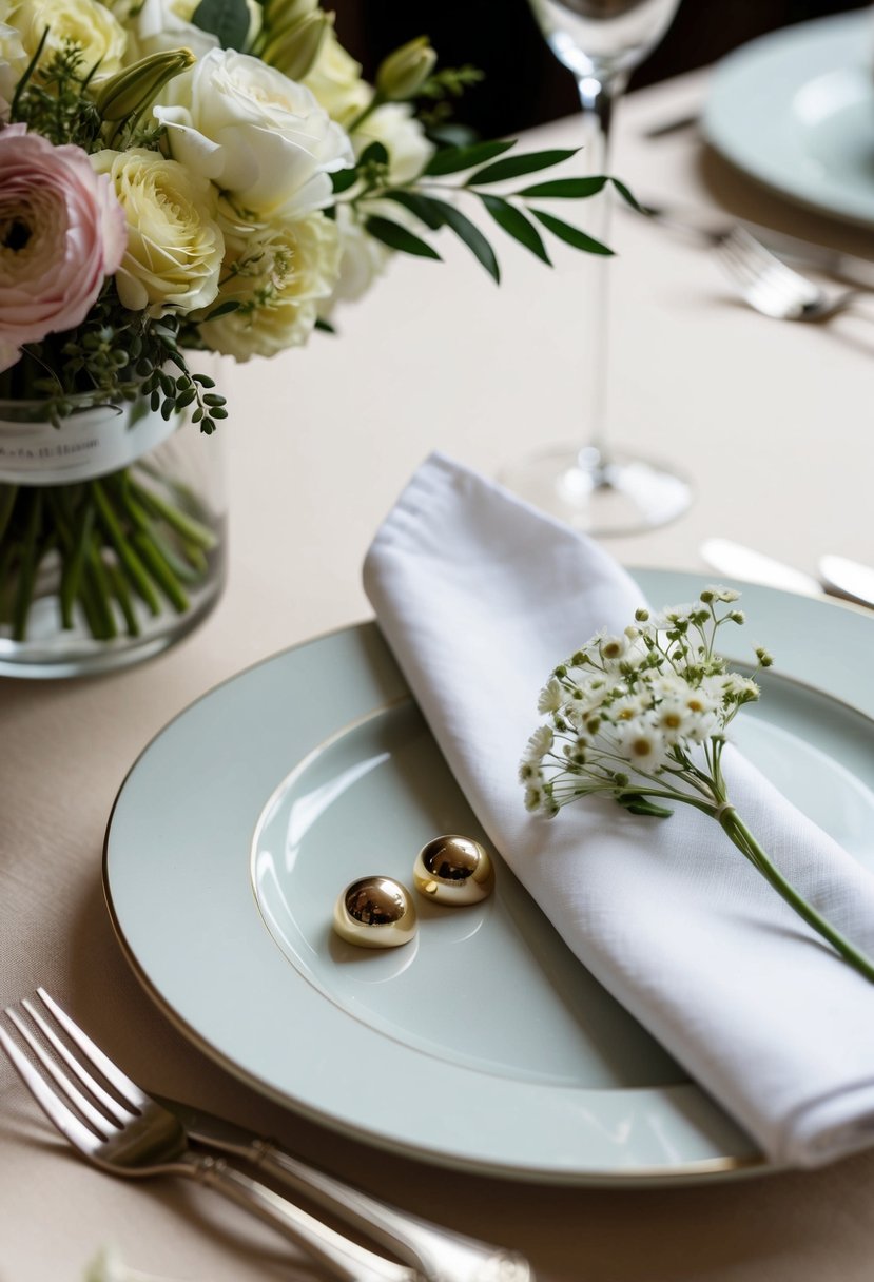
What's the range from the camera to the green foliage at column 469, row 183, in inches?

23.6 inches.

